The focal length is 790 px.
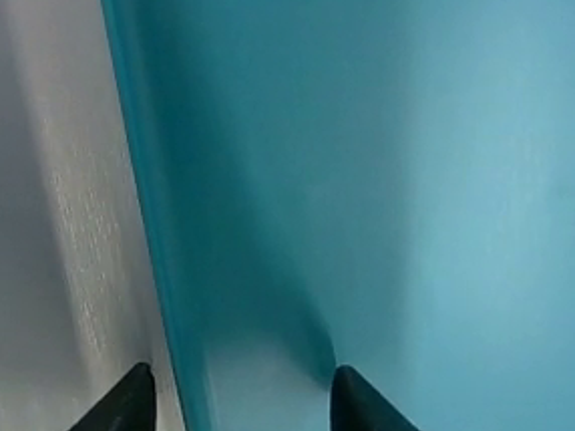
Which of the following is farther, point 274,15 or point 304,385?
point 304,385

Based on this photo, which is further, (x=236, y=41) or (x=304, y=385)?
(x=304, y=385)

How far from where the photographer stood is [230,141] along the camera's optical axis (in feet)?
0.436

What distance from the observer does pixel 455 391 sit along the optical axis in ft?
0.511

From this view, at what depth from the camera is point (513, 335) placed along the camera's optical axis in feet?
0.499

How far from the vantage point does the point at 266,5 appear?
126mm

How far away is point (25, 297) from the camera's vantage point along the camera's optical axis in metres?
0.140

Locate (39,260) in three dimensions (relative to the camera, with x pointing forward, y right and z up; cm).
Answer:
(13.7, -4.4, -0.8)

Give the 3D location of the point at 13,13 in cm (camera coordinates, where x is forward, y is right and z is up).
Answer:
(12.2, -4.2, 3.1)

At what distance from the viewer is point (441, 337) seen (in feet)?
0.494

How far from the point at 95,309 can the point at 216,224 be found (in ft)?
0.090

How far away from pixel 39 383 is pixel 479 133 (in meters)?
0.092

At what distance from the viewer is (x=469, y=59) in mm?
132

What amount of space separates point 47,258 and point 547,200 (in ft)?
0.292

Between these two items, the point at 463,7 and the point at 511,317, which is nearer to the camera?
the point at 463,7

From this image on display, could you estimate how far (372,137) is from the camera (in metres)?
0.135

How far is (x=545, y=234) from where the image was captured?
0.145 m

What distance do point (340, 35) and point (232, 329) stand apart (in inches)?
2.19

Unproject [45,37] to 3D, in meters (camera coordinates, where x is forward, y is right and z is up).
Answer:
(0.124, -0.038, 0.027)

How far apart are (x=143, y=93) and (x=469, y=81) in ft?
0.175

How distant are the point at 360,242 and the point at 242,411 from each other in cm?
4.2
